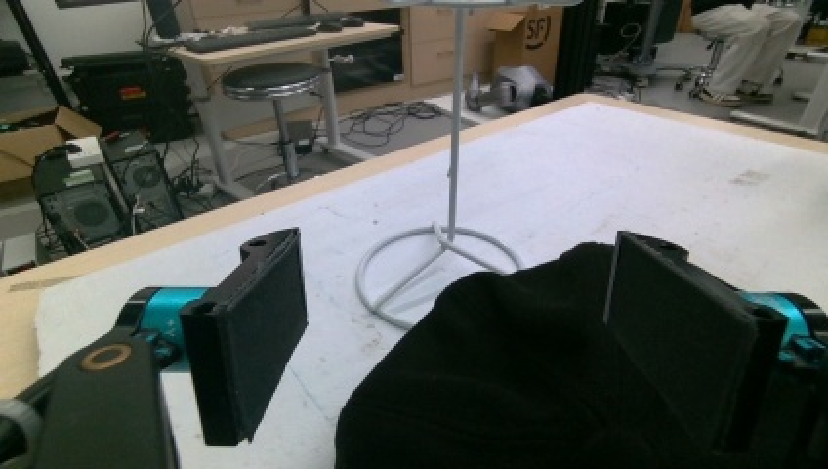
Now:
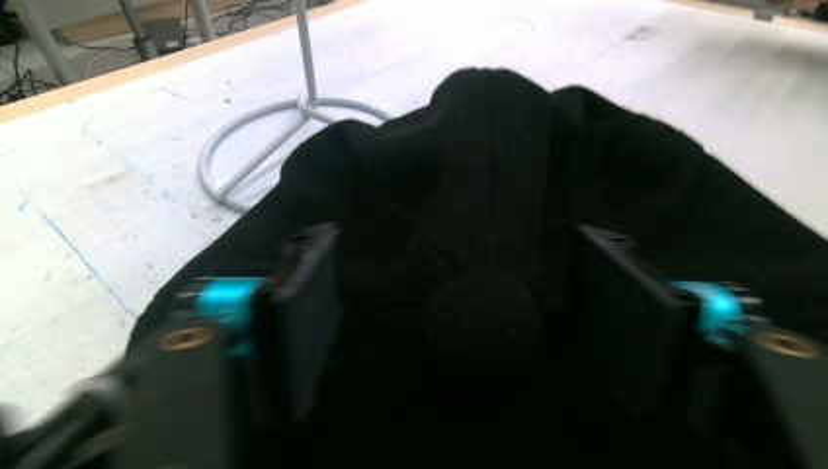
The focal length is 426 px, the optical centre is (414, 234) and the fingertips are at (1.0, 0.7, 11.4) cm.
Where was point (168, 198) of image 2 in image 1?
[334, 303]
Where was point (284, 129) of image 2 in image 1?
[424, 254]
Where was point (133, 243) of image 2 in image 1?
[310, 339]
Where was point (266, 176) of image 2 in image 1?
[408, 292]
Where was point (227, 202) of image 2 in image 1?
[379, 312]
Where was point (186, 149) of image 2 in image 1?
[346, 262]
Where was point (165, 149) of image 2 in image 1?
[329, 260]
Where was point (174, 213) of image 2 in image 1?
[339, 317]
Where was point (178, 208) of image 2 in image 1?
[341, 312]
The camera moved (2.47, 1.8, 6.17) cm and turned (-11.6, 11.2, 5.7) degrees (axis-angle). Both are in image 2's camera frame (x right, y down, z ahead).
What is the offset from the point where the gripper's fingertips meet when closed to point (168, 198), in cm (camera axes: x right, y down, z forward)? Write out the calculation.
Match in image 1: (334, 303)
Lens distortion: small
Corrected for the turn = (334, 303) rotated by (11.6, -11.2, -5.7) degrees = (248, 230)
Shift in x = 248 - 168 = 80 px
Pixels from centre = 248 - 414 = -166 px
Depth = (focal length * move right - pixels from centre * move ahead) / shift = (426 * 2.47 - (-166) * 6.17) / 80 = (1052.22 - (-1024.22)) / 80 = 2076.44 / 80 = 26.0 cm
Right of the camera = (x - centre x) * depth / focal length = (168 - 414) * 26.0 / 426 = -15.0 cm
Down from the camera = (y - centre y) * depth / focal length = (198 - 234) * 26.0 / 426 = -2.2 cm
Offset = (right, down, depth) - fingertips = (-15.0, -2.2, 26.0) - (1.0, 0.7, 11.4) = (-16.0, -2.9, 14.6) cm
Is that point where the fingertips would close? no
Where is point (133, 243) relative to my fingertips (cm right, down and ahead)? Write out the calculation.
Match in image 1: (310, 339)
Lens distortion: small
Corrected for the turn = (310, 339) rotated by (11.6, -11.2, -5.7) degrees = (228, 269)
Shift in x = 228 - 133 = 95 px
Pixels from centre = 228 - 414 = -186 px
Depth = (focal length * move right - pixels from centre * move ahead) / shift = (426 * 2.47 - (-186) * 6.17) / 95 = (1052.22 - (-1147.62)) / 95 = 2199.84 / 95 = 23.2 cm
Right of the camera: about -15.5 cm
Down from the camera: about 0.5 cm
Offset = (right, down, depth) - fingertips = (-15.5, 0.5, 23.2) - (1.0, 0.7, 11.4) = (-16.5, -0.2, 11.8) cm
Is that point where the fingertips would close? no
